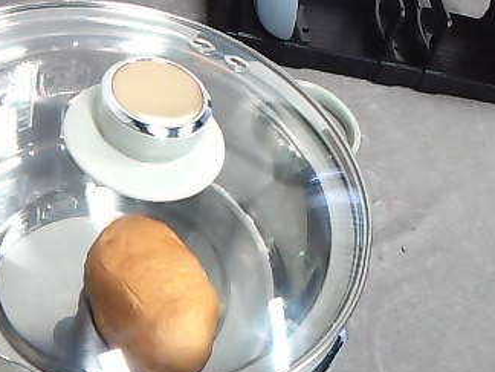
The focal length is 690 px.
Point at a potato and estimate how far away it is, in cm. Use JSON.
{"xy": [150, 293], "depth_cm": 33.8}
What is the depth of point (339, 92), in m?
0.65
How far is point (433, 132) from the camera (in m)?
0.66
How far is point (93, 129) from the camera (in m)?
0.30
